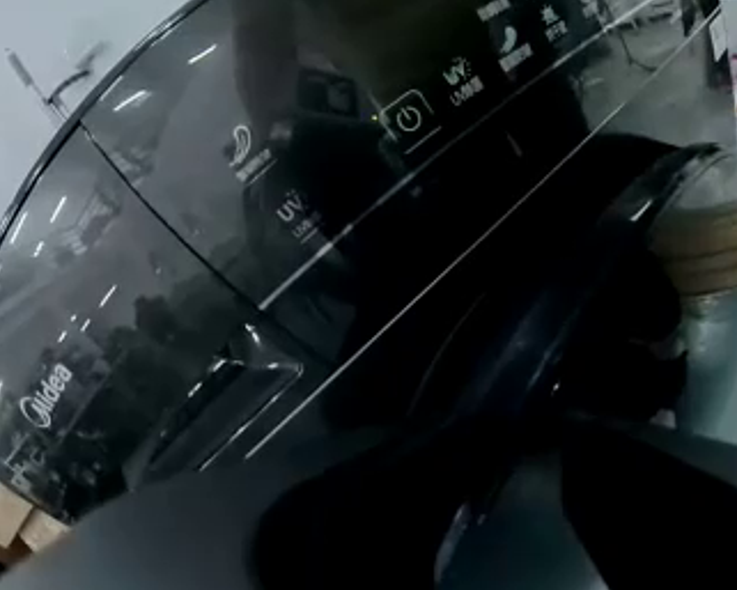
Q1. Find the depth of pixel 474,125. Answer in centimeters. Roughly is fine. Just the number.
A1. 12

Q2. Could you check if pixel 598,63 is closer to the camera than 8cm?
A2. Nope

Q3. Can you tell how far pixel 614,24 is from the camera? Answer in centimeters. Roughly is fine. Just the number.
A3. 11

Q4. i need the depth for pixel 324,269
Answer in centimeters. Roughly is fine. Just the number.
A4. 14

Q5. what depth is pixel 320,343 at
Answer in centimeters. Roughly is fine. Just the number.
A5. 15

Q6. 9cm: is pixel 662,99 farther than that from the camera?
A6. Yep

